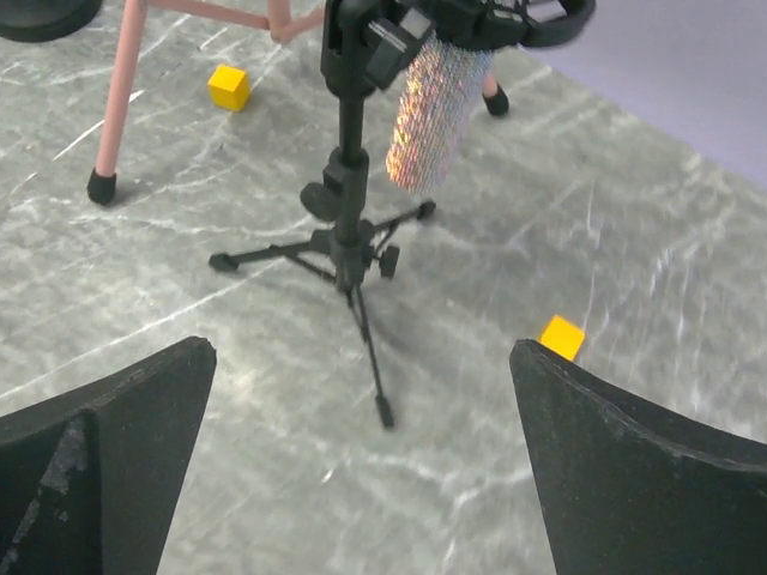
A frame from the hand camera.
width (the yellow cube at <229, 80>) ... 3.4 cm
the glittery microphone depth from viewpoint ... 24.1 cm
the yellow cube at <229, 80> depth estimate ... 44.3 cm
